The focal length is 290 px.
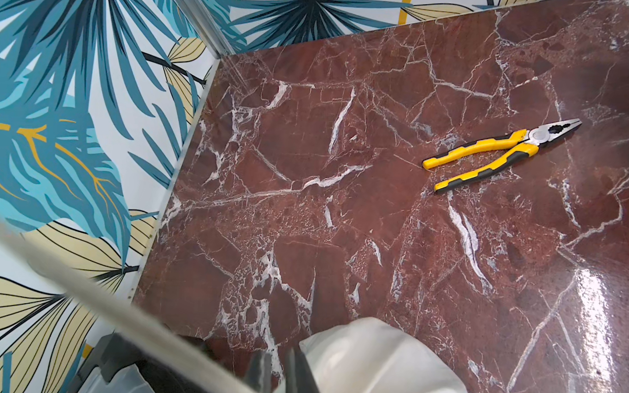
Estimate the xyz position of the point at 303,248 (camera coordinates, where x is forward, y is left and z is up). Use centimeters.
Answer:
(45.3, 1.9, -7.5)

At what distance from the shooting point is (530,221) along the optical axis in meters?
0.389

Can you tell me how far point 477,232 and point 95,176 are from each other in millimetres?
595

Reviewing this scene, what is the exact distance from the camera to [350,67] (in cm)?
56.5

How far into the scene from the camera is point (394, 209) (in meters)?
0.439

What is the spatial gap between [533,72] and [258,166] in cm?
43.5

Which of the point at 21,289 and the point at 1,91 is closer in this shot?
the point at 1,91

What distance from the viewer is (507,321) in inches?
14.00

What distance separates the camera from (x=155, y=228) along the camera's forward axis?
560 millimetres

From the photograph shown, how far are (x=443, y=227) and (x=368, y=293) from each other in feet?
0.419

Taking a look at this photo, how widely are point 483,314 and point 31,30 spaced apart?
0.695 metres

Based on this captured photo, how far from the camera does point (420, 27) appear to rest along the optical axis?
0.553 metres

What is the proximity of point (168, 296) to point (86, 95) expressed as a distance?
0.352 metres

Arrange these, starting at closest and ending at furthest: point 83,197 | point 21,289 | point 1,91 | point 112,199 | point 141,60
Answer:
point 1,91 < point 21,289 < point 83,197 < point 112,199 < point 141,60

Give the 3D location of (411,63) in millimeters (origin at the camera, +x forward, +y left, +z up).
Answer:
(529, -161, 213)

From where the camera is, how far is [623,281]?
1.135 feet

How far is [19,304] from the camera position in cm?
37.5

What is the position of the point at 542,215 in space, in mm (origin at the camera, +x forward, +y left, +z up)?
(388, -267, -21)

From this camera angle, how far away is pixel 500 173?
0.419 metres

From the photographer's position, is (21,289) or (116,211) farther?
(116,211)

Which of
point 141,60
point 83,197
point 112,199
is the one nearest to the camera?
point 83,197

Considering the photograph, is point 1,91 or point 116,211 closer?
point 1,91

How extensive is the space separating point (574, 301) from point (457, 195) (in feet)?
0.502
